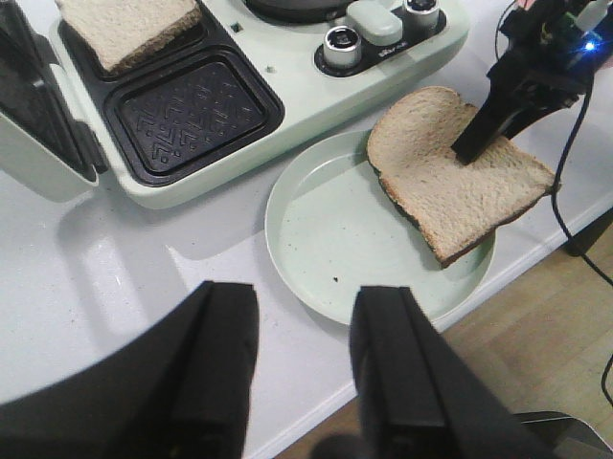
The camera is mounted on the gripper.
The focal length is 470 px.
The point at (x=488, y=317) sits 112 centimeters from the camera.
From the viewpoint of this photo, the point at (x=401, y=171) is 39 centimeters away.
The depth of the point at (x=441, y=186) is 38 centimeters.
The camera sees the point at (x=4, y=347) at a depth of 37 centimeters.
In this image, the depth of the point at (x=294, y=60) is roughly 43 centimeters.
